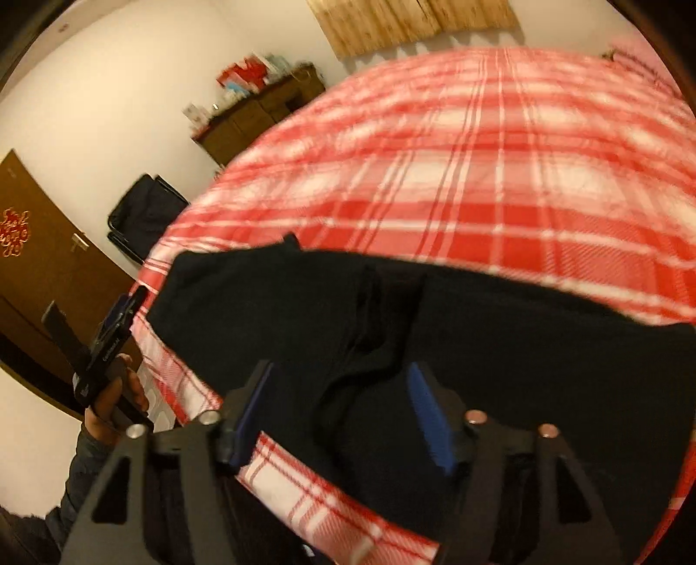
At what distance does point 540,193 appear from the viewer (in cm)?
16.2

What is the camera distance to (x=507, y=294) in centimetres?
13.6

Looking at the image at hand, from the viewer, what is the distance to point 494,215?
175 mm

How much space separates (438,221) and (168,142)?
2329 millimetres

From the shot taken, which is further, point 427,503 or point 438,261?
point 438,261

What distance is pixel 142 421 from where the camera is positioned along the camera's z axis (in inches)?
9.44

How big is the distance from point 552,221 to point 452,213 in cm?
8.4

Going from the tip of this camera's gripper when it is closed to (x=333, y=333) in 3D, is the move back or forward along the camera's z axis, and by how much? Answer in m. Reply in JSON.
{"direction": "forward", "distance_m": 0.052}

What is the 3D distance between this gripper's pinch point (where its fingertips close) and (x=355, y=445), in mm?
49

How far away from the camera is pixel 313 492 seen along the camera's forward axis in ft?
0.465

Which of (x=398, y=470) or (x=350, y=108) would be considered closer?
(x=398, y=470)

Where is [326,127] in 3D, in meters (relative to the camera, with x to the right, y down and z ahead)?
(-0.029, -0.372, 0.503)

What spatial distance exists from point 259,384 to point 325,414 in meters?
0.078

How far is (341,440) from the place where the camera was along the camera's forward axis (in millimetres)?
142

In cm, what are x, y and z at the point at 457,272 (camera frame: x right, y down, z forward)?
(7.7, -1.6, 16.2)

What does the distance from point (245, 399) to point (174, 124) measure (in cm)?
245.0

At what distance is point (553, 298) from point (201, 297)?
0.344 metres

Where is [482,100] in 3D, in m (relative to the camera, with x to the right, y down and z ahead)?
(0.236, -0.326, 0.304)

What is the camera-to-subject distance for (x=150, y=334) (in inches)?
13.64

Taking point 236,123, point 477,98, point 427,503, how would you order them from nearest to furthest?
point 427,503, point 477,98, point 236,123

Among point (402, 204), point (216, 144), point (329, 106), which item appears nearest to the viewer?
point (402, 204)

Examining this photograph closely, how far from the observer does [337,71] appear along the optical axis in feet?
5.935

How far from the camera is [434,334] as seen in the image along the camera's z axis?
5.74 inches

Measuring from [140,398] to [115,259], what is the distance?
1.884 metres

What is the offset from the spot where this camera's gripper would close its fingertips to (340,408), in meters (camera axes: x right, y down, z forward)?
(-0.001, 0.032, 0.023)

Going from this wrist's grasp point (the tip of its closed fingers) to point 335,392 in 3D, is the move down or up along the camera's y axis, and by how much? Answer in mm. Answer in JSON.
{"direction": "down", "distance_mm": 23}

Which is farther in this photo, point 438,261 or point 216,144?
point 216,144
